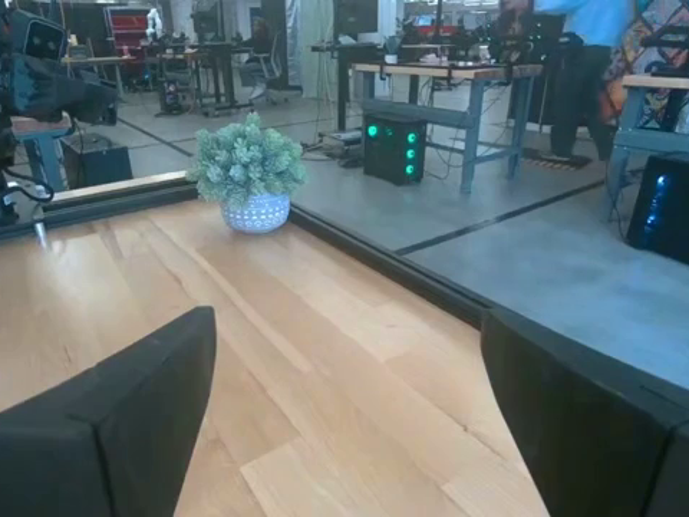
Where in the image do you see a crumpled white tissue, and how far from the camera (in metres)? no crumpled white tissue in this image
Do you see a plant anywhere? yes
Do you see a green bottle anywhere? no
